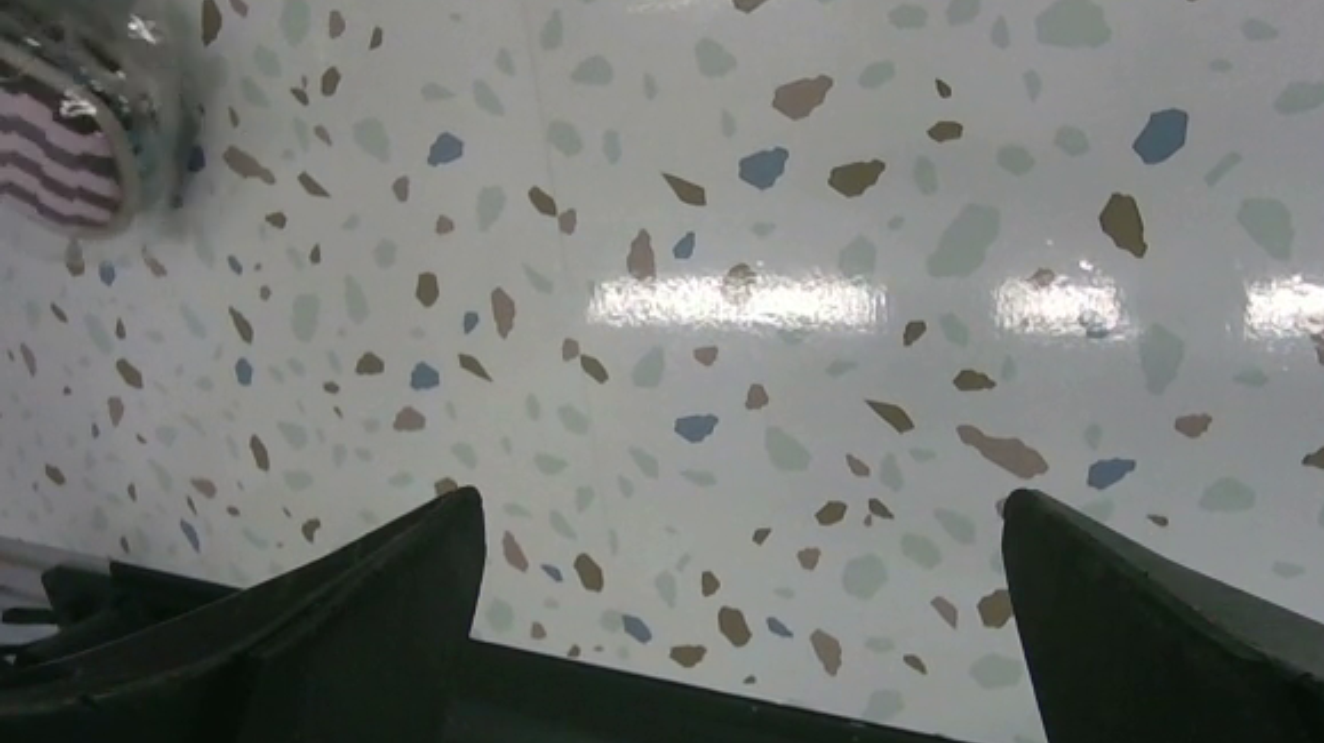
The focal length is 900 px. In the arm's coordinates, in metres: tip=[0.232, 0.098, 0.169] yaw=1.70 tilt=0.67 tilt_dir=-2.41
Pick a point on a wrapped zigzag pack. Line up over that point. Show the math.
Wrapped zigzag pack: pixel (58, 158)
Spot straight below the gripper: (956, 303)
Error right in the picture ≈ -0.347 m
Error up in the picture ≈ 0.040 m
Picture right, in the arm's axes = (cos(yaw), sin(yaw)) = (cos(1.70), sin(1.70)) = (-0.129, 0.992)
Picture up, in the arm's axes = (-sin(yaw), cos(yaw)) = (-0.992, -0.129)
Move = error right * picture right + error up * picture up = -0.347 * (-0.129, 0.992) + 0.040 * (-0.992, -0.129) = (0.005, -0.349) m
New position = tip + move = (0.232, 0.098) + (0.005, -0.349) = (0.237, -0.251) m
Length of the move = sqrt(0.005^2 + (-0.349)^2) = 0.349 m
Lined up to begin with (within 0.02 m)? 0.349 >= 0.02, so no
